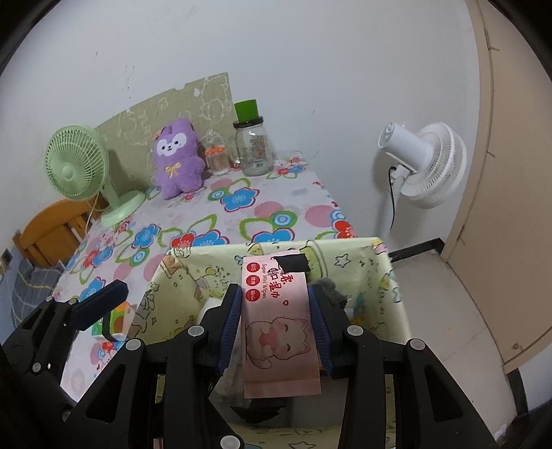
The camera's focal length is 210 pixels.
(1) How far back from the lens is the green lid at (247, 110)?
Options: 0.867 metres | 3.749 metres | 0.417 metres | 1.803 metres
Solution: 0.417 metres
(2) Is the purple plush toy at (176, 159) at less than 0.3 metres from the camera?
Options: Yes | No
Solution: No
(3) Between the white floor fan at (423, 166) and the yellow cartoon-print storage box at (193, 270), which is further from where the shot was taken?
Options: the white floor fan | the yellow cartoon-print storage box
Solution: the white floor fan
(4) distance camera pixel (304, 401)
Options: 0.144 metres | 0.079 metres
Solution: 0.144 metres
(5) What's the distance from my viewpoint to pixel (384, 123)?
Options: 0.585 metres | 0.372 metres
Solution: 0.585 metres
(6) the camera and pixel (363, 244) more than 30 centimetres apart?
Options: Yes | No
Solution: No
